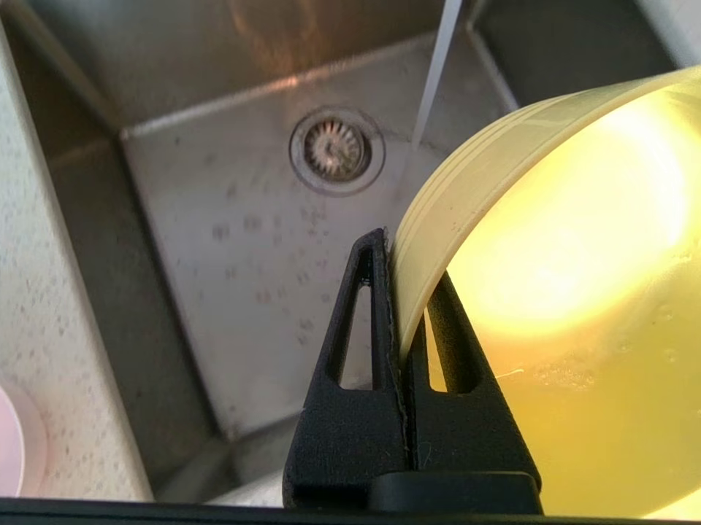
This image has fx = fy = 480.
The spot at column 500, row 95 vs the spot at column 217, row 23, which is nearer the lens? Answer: The spot at column 217, row 23.
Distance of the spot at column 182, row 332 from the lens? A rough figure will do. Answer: 51cm.
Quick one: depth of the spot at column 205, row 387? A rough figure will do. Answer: 50cm.
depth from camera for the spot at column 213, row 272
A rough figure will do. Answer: 53cm.
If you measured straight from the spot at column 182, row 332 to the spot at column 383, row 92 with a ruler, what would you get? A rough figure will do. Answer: 38cm.
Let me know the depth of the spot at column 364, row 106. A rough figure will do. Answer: 60cm.
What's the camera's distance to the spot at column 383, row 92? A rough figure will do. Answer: 60cm.
